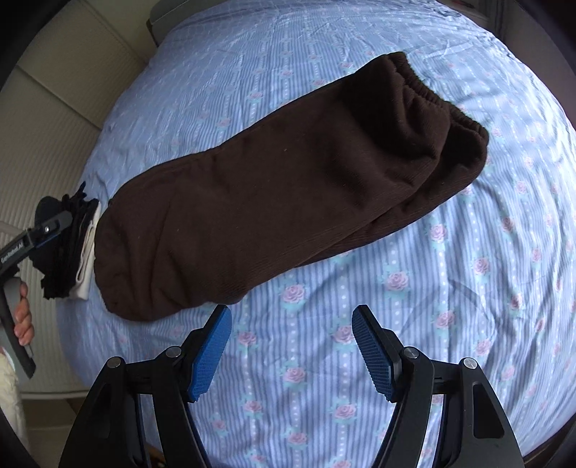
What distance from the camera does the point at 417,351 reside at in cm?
6.8

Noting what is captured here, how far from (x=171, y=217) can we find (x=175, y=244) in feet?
0.12

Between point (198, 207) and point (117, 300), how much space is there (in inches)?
7.39

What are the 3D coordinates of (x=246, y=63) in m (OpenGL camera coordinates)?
(-0.094, 0.391, -0.342)

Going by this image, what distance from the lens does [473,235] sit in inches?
6.89

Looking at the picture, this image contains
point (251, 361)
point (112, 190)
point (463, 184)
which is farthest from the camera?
point (112, 190)

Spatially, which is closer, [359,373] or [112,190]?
[359,373]

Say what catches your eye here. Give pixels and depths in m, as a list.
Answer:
- pants (288,187): 0.217 m
- cuffs (443,104): 0.153 m
- bedsheet (432,288): 0.181 m

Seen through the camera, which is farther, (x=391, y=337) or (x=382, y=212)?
(x=382, y=212)

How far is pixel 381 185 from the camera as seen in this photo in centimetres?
17.6

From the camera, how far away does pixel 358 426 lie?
171 millimetres

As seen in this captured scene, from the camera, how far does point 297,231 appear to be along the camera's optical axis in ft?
0.60

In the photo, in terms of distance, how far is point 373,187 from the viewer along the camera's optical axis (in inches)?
6.93

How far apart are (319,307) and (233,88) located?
1.274 feet

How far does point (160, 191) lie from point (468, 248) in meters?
0.36

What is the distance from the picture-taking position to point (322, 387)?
0.627ft

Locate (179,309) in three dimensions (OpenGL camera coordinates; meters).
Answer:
(-0.129, -0.071, -0.229)

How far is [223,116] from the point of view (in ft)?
1.00
